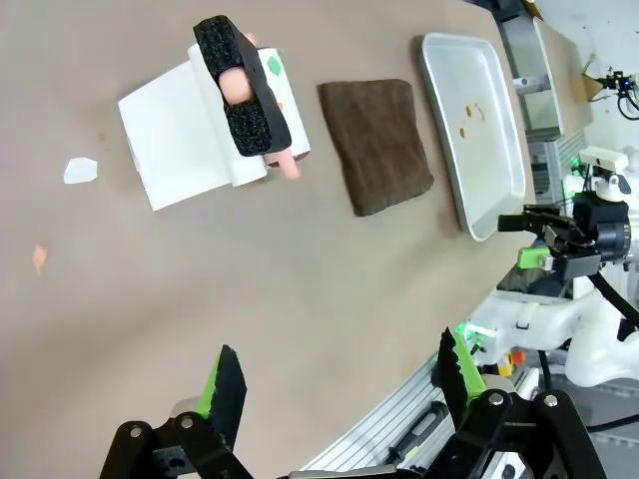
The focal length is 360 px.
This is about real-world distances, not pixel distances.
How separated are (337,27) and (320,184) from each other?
0.213 metres

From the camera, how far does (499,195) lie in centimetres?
68.9

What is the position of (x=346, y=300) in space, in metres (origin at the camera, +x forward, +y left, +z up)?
(0.433, -0.025, -0.051)

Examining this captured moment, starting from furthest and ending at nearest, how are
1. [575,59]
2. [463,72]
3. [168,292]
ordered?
[575,59] → [463,72] → [168,292]

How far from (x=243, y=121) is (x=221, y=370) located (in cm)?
12.2

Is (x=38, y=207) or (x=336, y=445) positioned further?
(x=336, y=445)

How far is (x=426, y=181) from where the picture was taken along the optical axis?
0.504 m

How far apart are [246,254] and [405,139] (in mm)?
277

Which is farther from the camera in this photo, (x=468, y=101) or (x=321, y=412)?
(x=468, y=101)

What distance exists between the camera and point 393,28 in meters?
0.463

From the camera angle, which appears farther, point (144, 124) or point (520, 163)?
point (520, 163)

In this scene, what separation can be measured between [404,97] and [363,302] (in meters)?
0.291

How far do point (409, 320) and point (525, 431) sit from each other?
436 millimetres

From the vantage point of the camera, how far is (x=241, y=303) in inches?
13.53

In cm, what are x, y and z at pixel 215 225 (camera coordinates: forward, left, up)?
(32.2, 10.3, 3.1)

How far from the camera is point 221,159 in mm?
251

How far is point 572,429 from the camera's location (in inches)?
2.85

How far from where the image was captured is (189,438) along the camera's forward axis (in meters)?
0.089

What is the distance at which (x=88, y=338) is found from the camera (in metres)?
0.252

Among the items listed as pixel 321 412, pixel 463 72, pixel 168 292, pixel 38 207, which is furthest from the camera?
pixel 463 72

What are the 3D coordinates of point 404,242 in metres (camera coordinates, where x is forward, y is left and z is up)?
(0.494, -0.109, 0.021)

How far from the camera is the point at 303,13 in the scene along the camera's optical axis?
0.361 m

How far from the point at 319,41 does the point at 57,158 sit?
315mm
